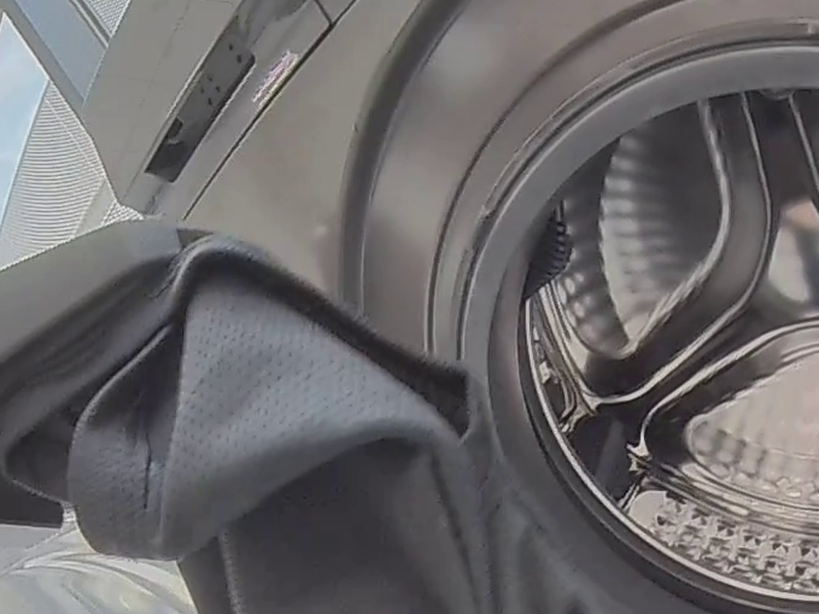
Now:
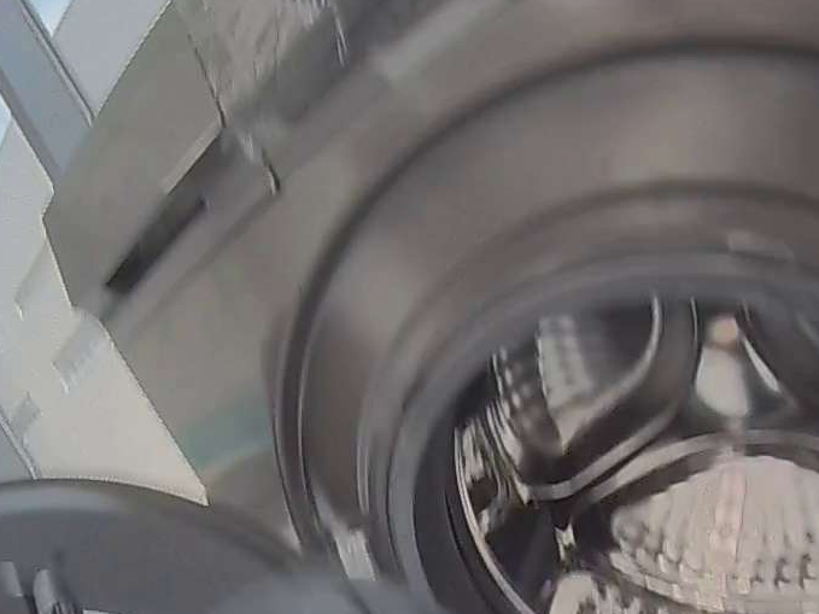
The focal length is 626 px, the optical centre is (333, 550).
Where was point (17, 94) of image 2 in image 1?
[51, 52]
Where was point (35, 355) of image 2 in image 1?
hidden
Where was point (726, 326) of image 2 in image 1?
[801, 208]
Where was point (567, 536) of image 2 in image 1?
[639, 448]
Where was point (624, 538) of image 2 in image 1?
[698, 448]
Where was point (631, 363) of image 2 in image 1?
[698, 259]
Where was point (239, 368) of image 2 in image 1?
[292, 235]
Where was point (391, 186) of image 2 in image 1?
[446, 10]
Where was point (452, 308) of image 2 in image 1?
[519, 132]
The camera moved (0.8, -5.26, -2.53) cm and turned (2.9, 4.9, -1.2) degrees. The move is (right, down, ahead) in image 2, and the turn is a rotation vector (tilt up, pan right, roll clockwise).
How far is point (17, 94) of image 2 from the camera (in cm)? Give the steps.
Match in image 1: (51, 52)
Lens distortion: too large to triangulate
Depth by eye ≈ 116.0 cm
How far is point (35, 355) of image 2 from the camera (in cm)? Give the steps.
Match in image 1: hidden, so can't triangulate
Depth by eye ≈ 200.6 cm
